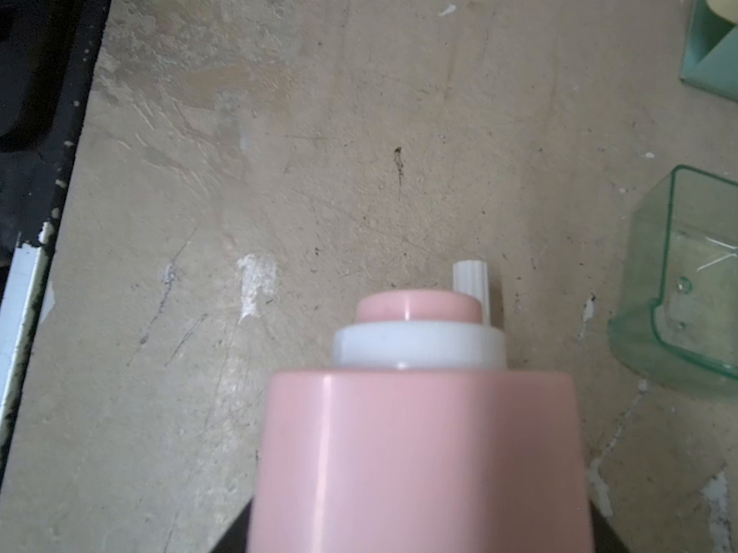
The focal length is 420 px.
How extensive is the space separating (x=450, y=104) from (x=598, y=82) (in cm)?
6.6

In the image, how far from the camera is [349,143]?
0.164m

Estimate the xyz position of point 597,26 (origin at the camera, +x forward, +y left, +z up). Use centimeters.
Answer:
(17.3, -10.3, 10.5)

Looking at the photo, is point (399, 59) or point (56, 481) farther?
point (399, 59)

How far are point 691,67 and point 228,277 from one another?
0.200 m

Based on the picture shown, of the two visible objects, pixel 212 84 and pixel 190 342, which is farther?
pixel 212 84

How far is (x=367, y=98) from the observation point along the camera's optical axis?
0.168 meters

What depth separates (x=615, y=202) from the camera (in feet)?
0.504

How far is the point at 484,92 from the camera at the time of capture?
16.7 cm

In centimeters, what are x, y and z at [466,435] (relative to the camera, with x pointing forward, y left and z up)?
(6.0, -1.4, -2.1)

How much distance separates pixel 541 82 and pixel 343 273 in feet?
0.370

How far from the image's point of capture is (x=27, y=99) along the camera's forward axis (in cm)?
16.2

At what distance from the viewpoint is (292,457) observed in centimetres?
6.5

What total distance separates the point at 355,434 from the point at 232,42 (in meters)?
0.170

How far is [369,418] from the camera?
0.062 m

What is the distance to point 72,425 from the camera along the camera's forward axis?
0.144 metres
